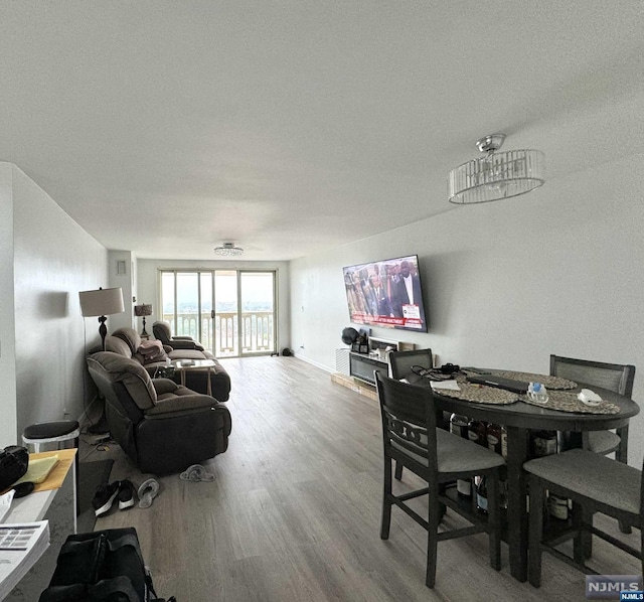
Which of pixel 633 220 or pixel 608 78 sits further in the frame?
pixel 633 220

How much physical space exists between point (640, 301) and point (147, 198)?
12.7 ft

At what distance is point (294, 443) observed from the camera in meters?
3.46

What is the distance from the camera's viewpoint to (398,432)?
193 cm

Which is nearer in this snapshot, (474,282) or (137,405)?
(137,405)

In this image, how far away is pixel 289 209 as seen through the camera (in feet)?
12.1

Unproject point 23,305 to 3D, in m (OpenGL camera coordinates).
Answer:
(-2.07, -0.03, -2.50)

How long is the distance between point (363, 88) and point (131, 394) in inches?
104

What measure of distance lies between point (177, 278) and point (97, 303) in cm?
455

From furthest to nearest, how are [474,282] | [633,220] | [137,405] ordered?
[474,282] → [137,405] → [633,220]

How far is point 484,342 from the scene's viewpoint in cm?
353

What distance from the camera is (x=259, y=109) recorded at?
68.0 inches

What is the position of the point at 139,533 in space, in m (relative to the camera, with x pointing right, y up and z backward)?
(-1.08, -1.38, -2.14)

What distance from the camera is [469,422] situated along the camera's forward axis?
225cm

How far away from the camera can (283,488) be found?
2641mm

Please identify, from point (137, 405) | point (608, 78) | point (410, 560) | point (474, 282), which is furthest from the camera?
point (474, 282)

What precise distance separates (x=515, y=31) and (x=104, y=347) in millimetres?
4613

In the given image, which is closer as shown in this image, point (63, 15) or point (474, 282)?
point (63, 15)

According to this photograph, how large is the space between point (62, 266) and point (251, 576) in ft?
10.9

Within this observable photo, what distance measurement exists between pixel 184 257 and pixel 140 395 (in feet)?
18.0

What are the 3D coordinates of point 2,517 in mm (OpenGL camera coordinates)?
(-1026, -696, -1156)

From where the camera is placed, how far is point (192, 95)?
1.60 metres

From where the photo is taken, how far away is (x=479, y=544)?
2.03m
